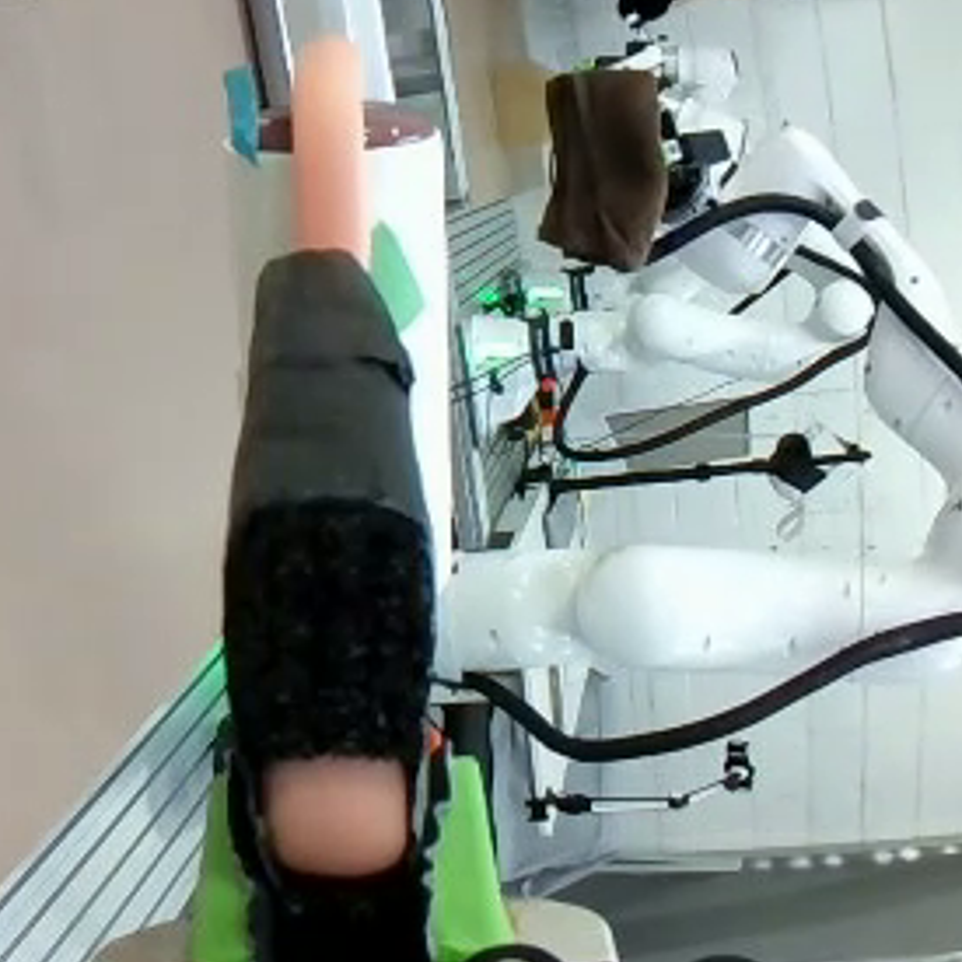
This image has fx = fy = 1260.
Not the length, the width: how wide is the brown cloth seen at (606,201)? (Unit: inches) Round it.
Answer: It's about 3 in across.
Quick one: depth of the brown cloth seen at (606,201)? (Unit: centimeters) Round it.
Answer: Roughly 91 cm from the viewpoint.
